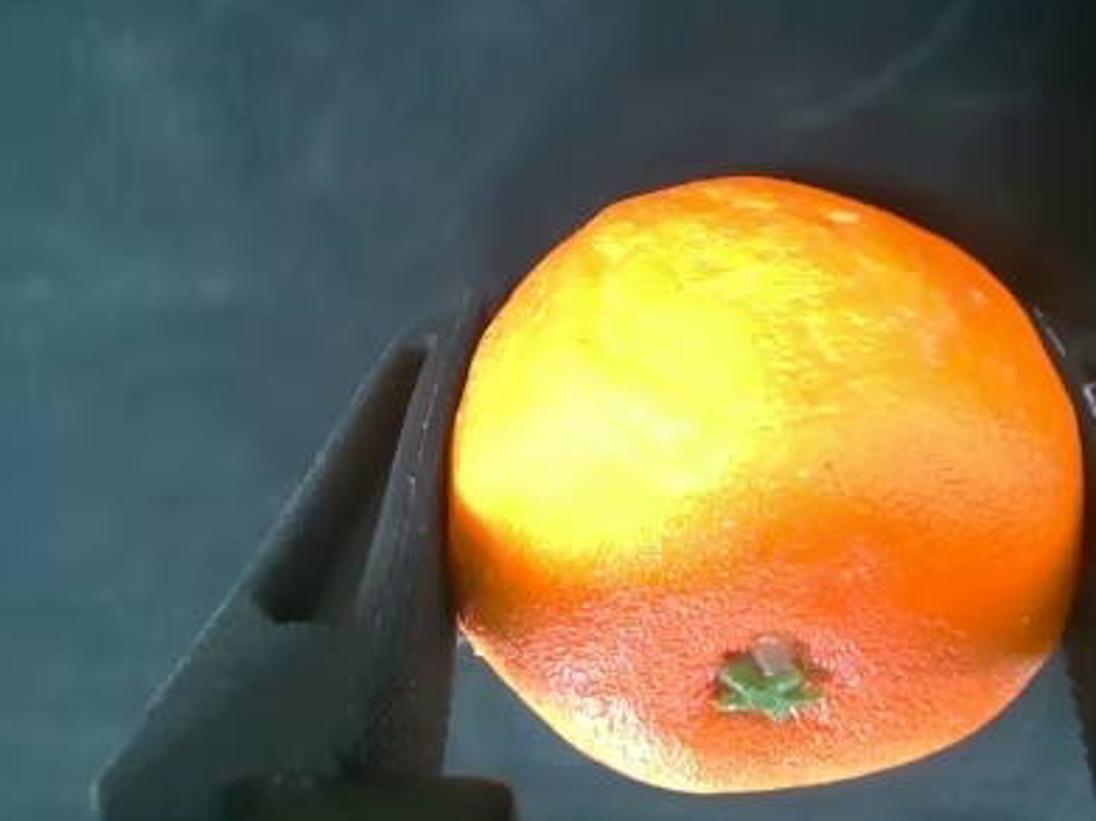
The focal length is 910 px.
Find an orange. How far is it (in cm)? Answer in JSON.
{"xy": [769, 497], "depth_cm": 8.8}
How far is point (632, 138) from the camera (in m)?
0.112
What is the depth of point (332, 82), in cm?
10.8
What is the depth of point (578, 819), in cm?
22.8
